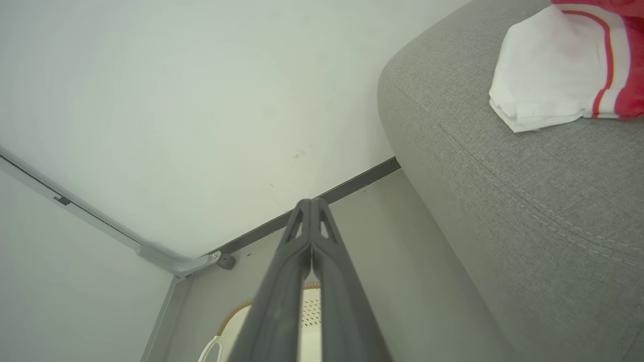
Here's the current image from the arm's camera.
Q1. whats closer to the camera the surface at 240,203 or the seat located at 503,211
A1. The seat located at 503,211

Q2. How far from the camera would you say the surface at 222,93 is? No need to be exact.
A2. 565 millimetres

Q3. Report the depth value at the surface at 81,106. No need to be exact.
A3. 553 millimetres

